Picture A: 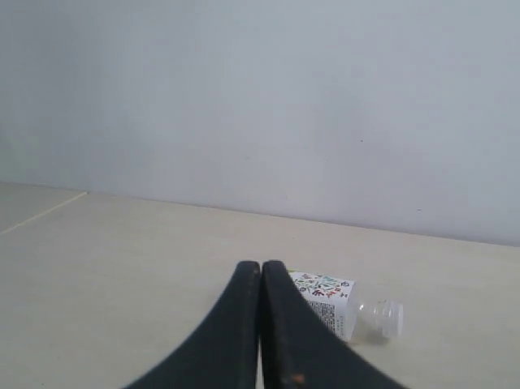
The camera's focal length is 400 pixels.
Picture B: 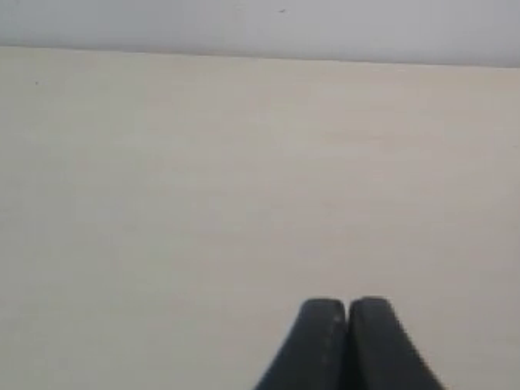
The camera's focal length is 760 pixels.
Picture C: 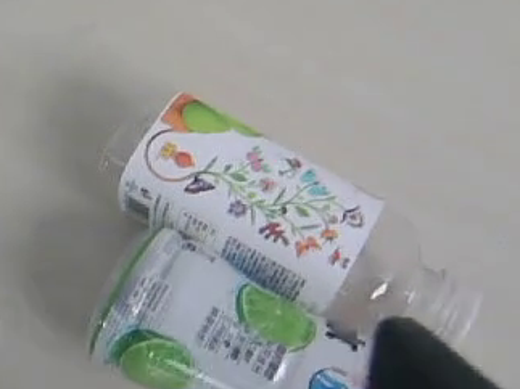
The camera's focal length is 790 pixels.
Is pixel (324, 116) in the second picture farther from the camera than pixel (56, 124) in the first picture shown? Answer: No
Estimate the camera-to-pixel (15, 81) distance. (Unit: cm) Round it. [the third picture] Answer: 44 centimetres
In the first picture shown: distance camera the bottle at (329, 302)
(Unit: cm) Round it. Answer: 47 centimetres
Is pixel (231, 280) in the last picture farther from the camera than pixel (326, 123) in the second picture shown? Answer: No
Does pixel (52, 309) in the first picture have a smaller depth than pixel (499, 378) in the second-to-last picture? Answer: No
